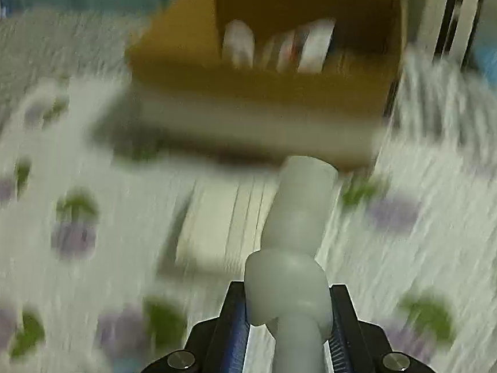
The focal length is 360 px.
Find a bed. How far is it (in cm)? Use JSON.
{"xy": [490, 253], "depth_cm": 24.1}
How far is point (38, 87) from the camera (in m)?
0.402
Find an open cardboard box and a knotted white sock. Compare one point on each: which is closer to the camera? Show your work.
Open cardboard box: pixel (266, 69), depth ≈ 24.3 cm
Knotted white sock: pixel (292, 293), depth ≈ 10.8 cm
Compare the depths: 10.8 < 24.3
Closer to the camera: knotted white sock
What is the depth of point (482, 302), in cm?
20.9
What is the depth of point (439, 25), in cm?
140.6
